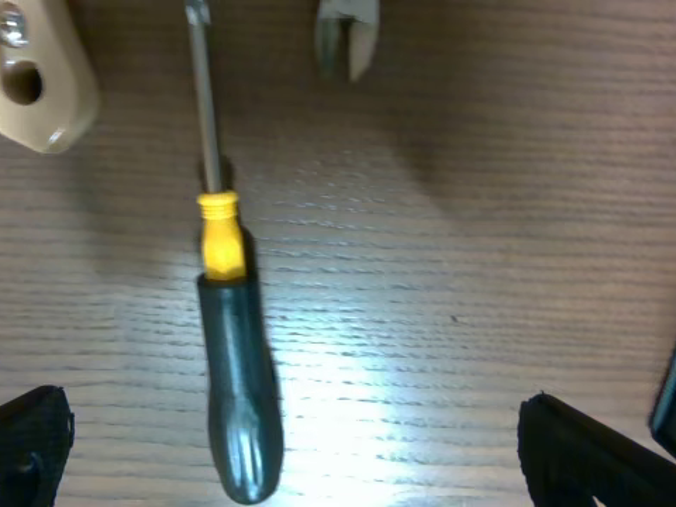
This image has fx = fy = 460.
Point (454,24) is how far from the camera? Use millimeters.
128 mm

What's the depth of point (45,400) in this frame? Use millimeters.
82 mm

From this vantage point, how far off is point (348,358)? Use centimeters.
15.4 cm

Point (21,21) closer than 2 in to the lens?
no

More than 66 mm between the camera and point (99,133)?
yes

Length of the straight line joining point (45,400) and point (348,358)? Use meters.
0.093 m

